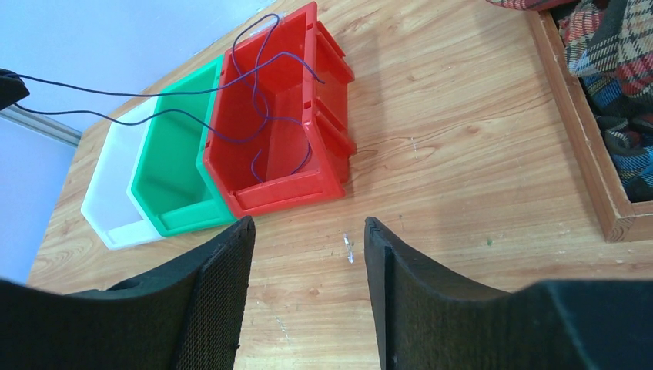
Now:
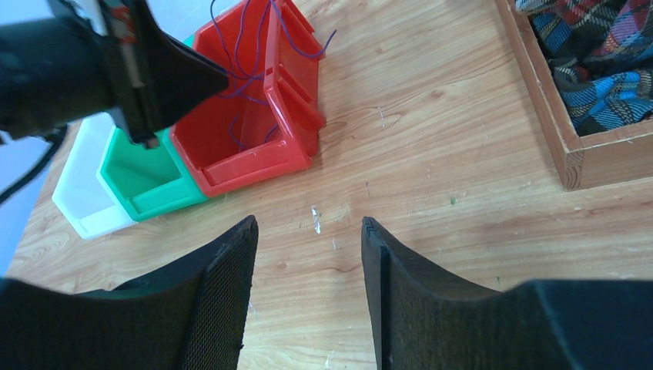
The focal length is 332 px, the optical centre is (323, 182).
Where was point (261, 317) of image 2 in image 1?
[294, 343]
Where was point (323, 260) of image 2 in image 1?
[356, 291]
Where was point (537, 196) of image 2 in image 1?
[577, 245]
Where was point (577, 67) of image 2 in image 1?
[629, 131]
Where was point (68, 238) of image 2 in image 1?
[91, 244]
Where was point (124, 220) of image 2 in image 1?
[152, 235]
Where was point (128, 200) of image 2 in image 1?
[158, 217]
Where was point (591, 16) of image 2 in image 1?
[650, 89]
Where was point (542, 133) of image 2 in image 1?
[582, 180]
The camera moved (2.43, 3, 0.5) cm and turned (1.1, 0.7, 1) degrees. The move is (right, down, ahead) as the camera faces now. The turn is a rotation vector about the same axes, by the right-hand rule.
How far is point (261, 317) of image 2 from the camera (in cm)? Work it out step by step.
Match in image 1: (294, 343)
Lens distortion: small
With the camera's turn undone = (294, 343) rotated by (-1.1, -0.7, -1) degrees = (293, 352)
Parallax in y = 352 - 317 = 35 px
Pixels from centre = 352 - 182 = 170 px
Depth = (focal length * move down - pixels from centre * move ahead) / parallax = (332 * 3 - 170 * 0.5) / 35 = (996 - 85) / 35 = 911 / 35 = 26.0 cm
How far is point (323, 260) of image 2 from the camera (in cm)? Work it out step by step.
Match in image 1: (356, 291)
Lens distortion: small
With the camera's turn undone = (356, 291) rotated by (-1.1, -0.7, -1) degrees = (354, 297)
Parallax in y = 297 - 260 = 37 px
Pixels from centre = 297 - 182 = 115 px
Depth = (focal length * move down - pixels from centre * move ahead) / parallax = (332 * 3 - 115 * 0.5) / 37 = (996 - 57.5) / 37 = 938.5 / 37 = 25.4 cm
